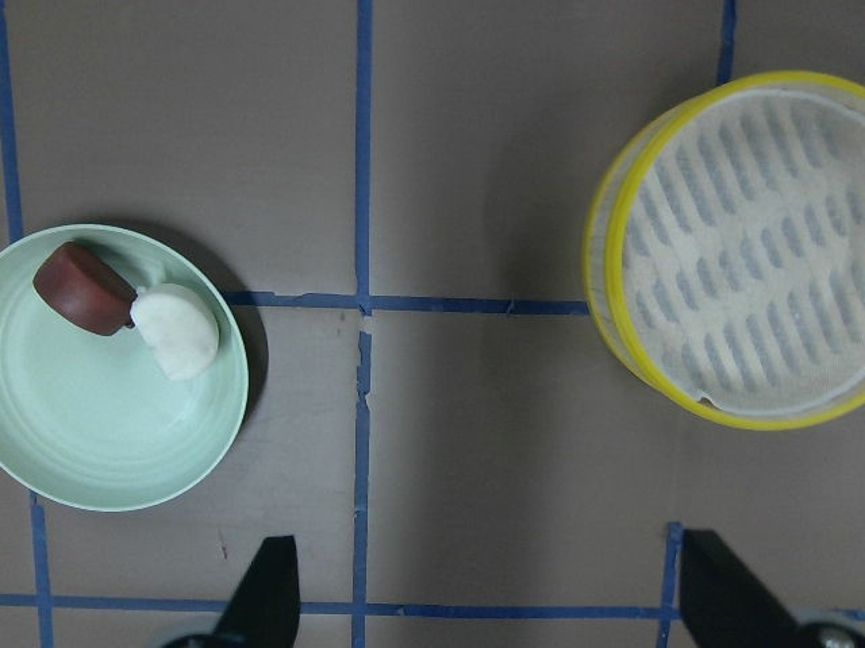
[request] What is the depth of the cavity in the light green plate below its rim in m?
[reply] 0.024
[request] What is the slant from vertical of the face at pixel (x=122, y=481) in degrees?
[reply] 58
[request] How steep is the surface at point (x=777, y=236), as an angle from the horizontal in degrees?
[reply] 1
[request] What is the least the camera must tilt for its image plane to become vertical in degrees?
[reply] 81
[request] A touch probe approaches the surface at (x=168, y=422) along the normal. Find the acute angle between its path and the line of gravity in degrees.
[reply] 3
